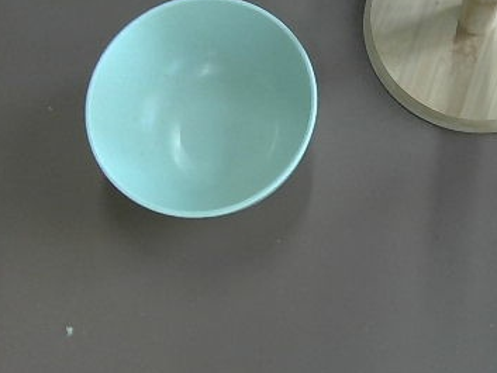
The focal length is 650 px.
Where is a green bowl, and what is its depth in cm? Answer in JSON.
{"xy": [204, 99], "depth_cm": 42.6}
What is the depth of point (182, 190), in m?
0.402
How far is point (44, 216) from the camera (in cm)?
42.4
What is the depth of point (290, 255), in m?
0.409
